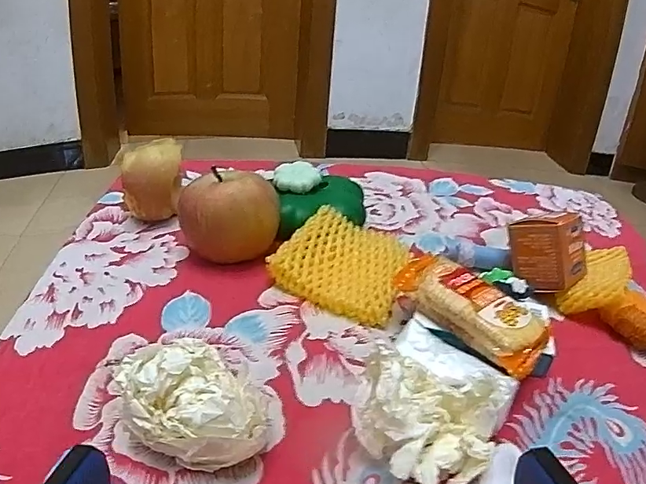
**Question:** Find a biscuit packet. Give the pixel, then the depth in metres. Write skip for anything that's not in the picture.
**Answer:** [479, 314], 0.246 m

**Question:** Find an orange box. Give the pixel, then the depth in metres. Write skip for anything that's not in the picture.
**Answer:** [546, 251], 0.307 m

